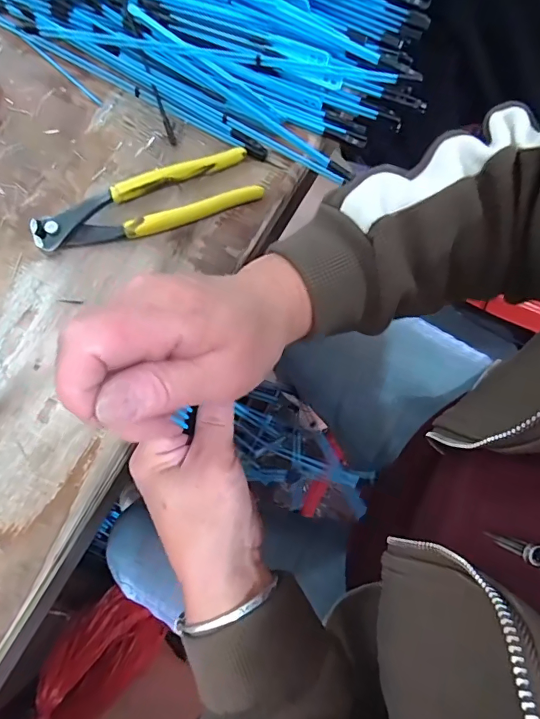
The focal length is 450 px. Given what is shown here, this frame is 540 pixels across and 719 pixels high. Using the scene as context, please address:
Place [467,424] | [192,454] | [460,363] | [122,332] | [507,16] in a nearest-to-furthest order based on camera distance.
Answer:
1. [122,332]
2. [467,424]
3. [192,454]
4. [460,363]
5. [507,16]

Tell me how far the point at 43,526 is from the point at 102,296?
0.157 meters

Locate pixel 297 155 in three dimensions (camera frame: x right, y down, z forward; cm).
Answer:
(2.1, -15.4, 33.6)

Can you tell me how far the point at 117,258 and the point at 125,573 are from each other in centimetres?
28.1

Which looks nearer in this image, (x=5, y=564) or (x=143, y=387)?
(x=143, y=387)

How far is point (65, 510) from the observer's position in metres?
0.278

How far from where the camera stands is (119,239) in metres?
0.329

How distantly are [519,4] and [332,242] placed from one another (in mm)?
613

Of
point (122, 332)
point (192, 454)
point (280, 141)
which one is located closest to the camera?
point (122, 332)

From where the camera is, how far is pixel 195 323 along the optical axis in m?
0.167

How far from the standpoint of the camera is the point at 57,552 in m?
0.272

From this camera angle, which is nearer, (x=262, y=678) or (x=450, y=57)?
(x=262, y=678)

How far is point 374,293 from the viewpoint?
0.238 meters

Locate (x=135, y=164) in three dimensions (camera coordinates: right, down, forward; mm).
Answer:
(-105, -152, 347)

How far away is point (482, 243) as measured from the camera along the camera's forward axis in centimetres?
24.0

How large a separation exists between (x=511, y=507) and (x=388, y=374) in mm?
248

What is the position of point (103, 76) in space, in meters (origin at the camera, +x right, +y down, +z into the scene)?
(-0.139, -0.237, 0.372)

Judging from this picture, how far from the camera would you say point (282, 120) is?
0.354m

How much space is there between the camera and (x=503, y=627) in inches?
5.01

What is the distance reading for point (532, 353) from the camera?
0.217m

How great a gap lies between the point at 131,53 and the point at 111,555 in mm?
439

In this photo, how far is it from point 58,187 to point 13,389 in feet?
0.521

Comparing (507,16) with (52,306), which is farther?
(507,16)
